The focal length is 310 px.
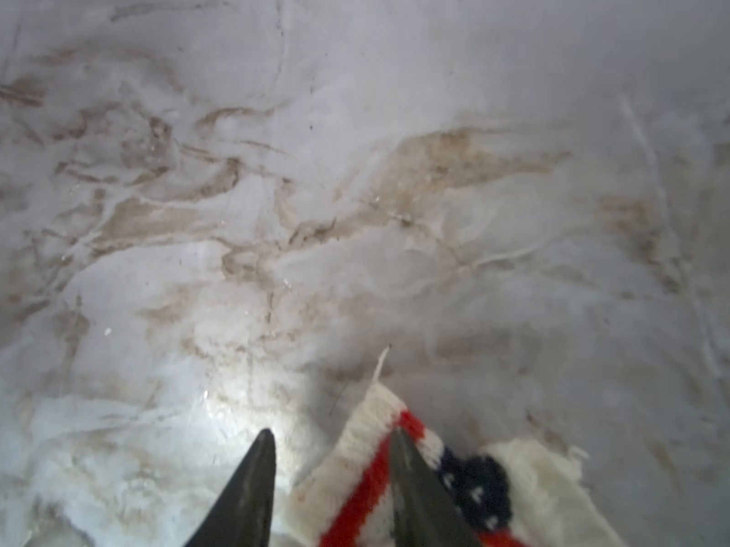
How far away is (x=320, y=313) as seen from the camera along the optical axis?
11.3 centimetres

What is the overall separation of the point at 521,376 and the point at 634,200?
0.064 m

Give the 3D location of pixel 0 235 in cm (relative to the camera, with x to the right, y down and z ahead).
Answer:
(-16.2, -1.6, 11.9)

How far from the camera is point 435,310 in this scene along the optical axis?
4.38 inches

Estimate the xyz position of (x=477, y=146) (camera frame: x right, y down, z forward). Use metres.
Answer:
(0.038, -0.042, 0.112)

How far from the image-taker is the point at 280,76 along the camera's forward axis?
11.5 cm

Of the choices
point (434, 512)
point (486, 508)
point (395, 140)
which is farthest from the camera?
point (395, 140)

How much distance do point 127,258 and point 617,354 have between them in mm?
181

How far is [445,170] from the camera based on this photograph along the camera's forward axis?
112 millimetres

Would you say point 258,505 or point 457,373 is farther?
point 457,373

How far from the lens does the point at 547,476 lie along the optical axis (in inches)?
4.05

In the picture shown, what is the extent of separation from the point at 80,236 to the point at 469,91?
0.534 ft

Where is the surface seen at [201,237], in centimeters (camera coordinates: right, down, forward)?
(-6.5, -1.3, 11.5)

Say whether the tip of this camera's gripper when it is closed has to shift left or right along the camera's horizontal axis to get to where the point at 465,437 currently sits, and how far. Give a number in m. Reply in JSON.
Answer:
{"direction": "right", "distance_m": 0.045}

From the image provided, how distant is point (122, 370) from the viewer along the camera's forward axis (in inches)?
4.55

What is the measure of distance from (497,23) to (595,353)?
4.32 inches

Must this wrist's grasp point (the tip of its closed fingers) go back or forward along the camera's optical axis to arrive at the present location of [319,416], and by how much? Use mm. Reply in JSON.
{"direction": "forward", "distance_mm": 18}

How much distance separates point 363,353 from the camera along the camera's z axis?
4.41 inches

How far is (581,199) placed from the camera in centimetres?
11.0

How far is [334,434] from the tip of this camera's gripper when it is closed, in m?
0.018

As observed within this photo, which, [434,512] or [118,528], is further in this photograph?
[118,528]

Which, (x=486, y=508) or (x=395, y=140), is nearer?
(x=486, y=508)

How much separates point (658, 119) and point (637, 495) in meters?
0.112

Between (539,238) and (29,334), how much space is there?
20.6 cm

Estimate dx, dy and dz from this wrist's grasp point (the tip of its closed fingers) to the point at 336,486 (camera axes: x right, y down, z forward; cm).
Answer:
(0.1, 1.6, 0.8)

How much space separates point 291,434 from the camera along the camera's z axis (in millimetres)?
112

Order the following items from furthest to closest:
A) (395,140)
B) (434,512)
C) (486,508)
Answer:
1. (395,140)
2. (486,508)
3. (434,512)
